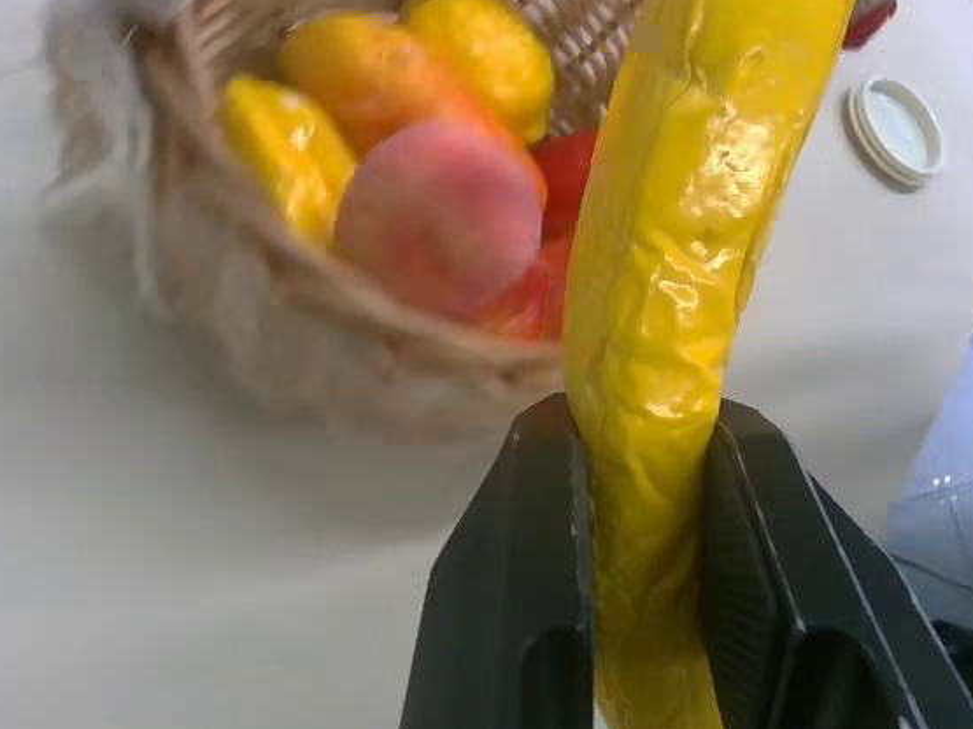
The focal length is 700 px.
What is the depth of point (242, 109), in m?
0.228
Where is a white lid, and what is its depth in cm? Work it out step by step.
Location: (894, 125)
Endpoints: (862, 84), (933, 175)
Size in the image = √((933 − 862)² + (175 − 84)²) = 115 px
True size ≈ 7.4 cm
Depth = focal length × true size ÷ size in the image = 700 × 7.4 ÷ 115 = 45.0 cm
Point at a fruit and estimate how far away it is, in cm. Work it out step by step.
Location: (439, 211)
Endpoints: (365, 158), (521, 276)
Size in the image = √((521 − 365)² + (276 − 158)²) = 196 px
True size ≈ 5.8 cm
Depth = focal length × true size ÷ size in the image = 700 × 5.8 ÷ 196 = 20.7 cm
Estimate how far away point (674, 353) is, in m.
0.075
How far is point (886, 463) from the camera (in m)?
0.359
